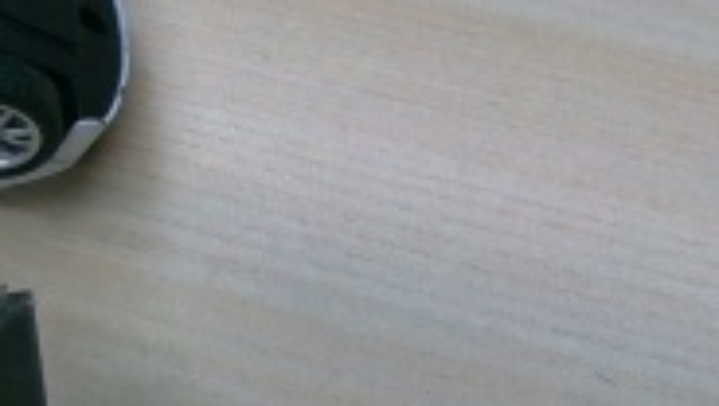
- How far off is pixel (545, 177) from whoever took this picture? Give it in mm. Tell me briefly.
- I'd say 114 millimeters.
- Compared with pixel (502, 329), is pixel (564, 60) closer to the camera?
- no
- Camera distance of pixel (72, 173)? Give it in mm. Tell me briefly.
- I'd say 117 millimeters.
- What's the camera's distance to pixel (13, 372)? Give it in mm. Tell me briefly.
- Roughly 73 millimeters.
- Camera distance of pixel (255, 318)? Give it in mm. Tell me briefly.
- It's 104 millimeters away.
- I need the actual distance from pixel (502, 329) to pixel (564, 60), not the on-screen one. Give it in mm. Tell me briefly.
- It comes to 44 millimeters.
